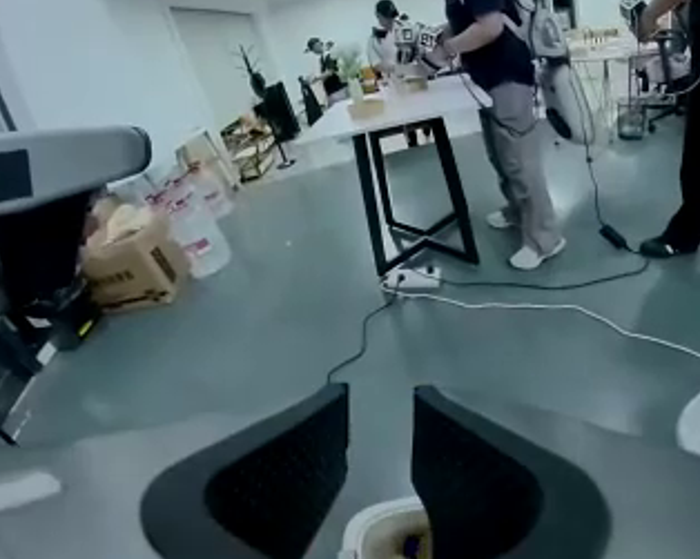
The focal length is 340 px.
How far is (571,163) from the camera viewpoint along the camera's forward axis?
1.798 meters

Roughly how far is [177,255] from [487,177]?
6.724 ft

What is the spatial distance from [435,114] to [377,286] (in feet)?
2.622

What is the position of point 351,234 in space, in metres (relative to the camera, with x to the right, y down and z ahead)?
(0.004, -0.261, 1.967)

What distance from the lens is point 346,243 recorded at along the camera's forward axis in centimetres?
190.4

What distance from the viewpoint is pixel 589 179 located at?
1606 millimetres

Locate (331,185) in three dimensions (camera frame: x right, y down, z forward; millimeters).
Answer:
(-166, -772, 2719)

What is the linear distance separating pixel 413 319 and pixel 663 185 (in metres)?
1.566

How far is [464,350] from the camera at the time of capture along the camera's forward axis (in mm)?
1100

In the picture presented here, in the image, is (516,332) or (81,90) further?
(81,90)

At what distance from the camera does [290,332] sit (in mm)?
1456

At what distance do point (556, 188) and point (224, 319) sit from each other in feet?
6.331

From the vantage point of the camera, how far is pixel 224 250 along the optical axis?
6.979ft

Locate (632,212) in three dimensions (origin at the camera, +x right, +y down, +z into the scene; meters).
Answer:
(1.378, -0.284, 1.302)

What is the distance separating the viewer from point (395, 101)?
1.219m

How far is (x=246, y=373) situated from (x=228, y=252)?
3.544ft

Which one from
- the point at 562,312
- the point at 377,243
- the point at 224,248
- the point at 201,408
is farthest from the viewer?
the point at 224,248

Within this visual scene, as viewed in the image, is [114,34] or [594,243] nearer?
[594,243]

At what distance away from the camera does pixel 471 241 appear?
4.456 ft

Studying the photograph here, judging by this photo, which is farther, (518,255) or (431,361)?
(518,255)

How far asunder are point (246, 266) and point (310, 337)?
34.08 inches

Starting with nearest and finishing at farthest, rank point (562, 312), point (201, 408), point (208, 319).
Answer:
point (562, 312)
point (201, 408)
point (208, 319)

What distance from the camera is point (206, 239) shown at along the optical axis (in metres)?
1.998
